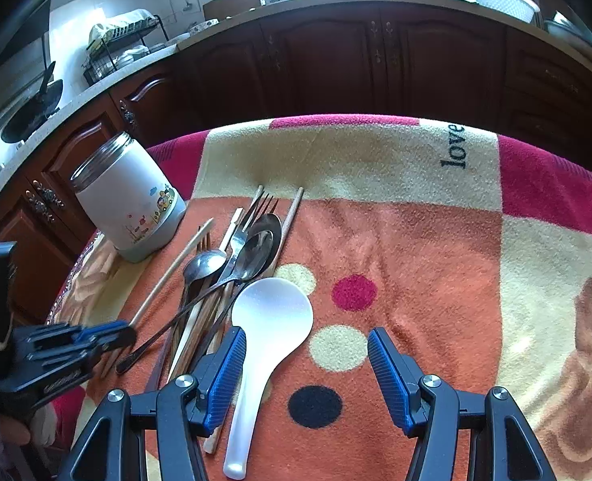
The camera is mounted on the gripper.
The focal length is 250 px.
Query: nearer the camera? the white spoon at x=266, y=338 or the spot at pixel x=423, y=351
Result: the spot at pixel x=423, y=351
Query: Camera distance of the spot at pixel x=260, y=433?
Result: 11.9 cm
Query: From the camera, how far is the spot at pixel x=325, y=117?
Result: 24.3 cm
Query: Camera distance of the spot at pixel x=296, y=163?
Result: 25.1 cm
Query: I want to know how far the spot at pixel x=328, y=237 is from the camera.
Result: 20.7 cm
